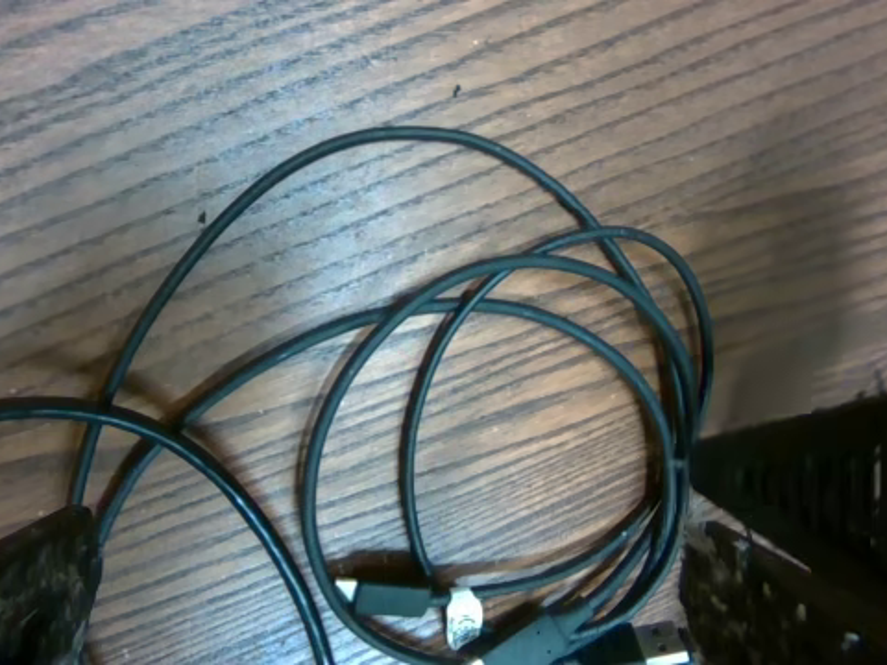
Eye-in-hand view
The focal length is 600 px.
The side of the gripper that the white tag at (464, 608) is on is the right.
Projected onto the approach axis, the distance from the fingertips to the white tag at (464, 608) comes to 5.4 cm.
